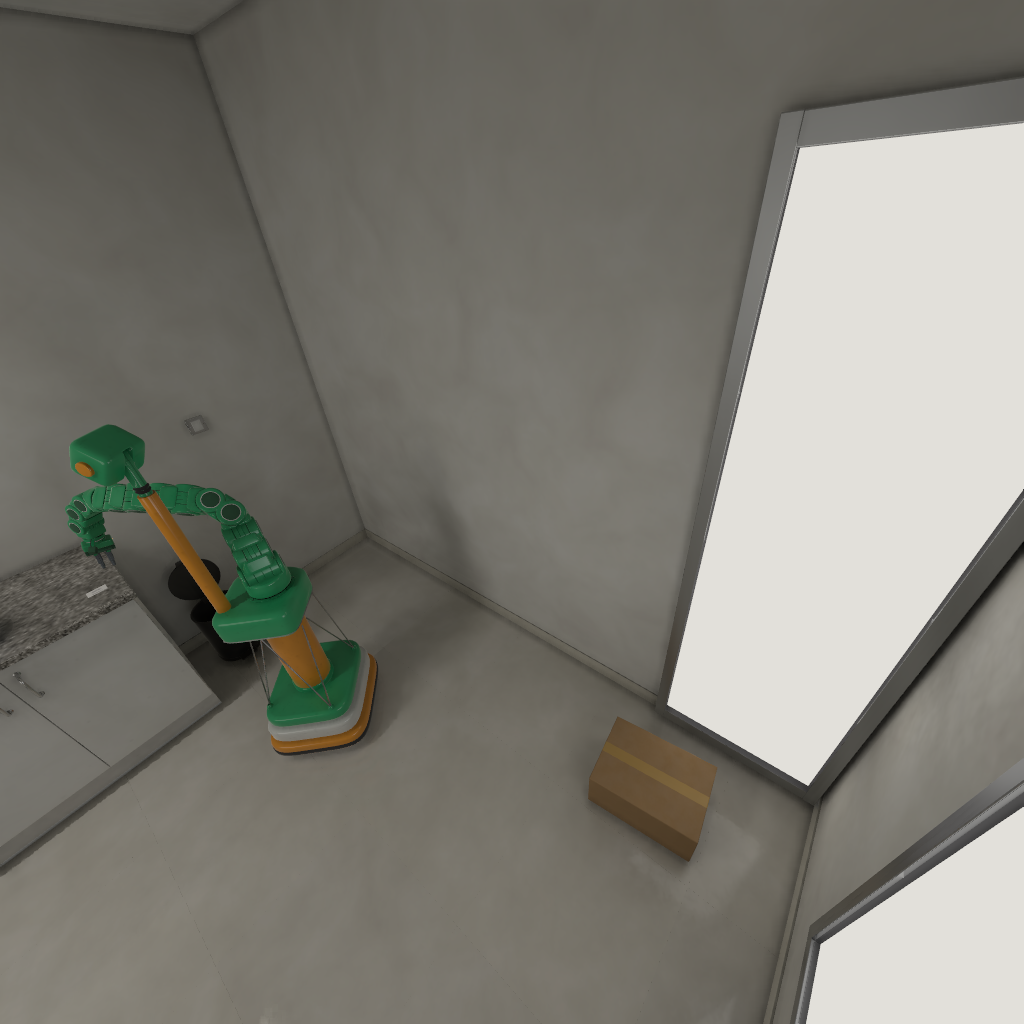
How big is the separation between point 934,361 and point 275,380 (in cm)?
284.0

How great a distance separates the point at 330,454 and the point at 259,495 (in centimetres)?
51.8

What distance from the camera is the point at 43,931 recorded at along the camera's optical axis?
5.455 feet

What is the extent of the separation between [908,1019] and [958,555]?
0.923 meters

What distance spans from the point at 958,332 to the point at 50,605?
301.7 cm

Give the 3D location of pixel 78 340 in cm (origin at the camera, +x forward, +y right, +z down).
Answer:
(189.4, -186.4, -73.7)

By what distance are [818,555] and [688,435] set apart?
51.5cm

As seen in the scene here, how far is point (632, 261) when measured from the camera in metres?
1.221

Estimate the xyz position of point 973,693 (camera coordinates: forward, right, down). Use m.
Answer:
(0.935, 0.979, 0.385)

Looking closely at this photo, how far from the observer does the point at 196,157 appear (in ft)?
6.558

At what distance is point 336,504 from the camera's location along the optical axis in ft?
10.390

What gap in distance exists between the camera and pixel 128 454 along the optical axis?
4.436 feet

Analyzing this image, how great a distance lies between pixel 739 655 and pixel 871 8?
171.2cm

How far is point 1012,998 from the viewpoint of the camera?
53.3 cm

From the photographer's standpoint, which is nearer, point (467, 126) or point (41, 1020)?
point (467, 126)

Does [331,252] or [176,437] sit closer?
[331,252]

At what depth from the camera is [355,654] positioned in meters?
2.216

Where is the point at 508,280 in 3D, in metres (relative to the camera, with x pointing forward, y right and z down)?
(1.502, -0.012, -0.789)

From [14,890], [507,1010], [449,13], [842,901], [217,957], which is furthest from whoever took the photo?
[14,890]

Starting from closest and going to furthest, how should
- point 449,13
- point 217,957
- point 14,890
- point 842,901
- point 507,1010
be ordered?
1. point 842,901
2. point 449,13
3. point 507,1010
4. point 217,957
5. point 14,890

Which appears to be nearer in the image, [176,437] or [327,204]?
[327,204]

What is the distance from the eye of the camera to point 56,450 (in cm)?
195.1

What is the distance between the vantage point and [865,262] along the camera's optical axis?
92.5 cm
